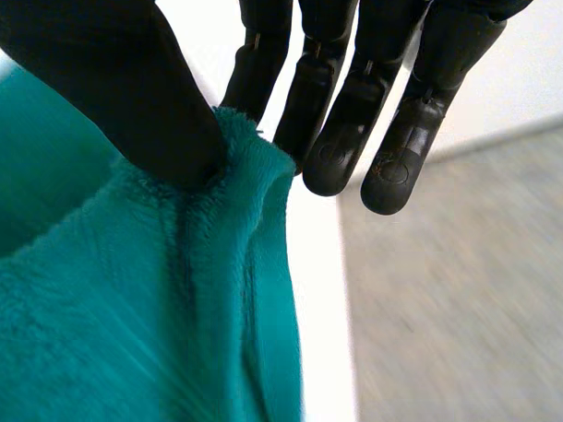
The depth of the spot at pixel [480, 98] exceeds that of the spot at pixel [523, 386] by 17 cm.
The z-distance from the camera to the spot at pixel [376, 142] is 75 cm.
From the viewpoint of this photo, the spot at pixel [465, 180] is 74 cm away.
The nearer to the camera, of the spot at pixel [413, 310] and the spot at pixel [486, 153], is the spot at pixel [413, 310].
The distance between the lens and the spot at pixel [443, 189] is 75 cm.
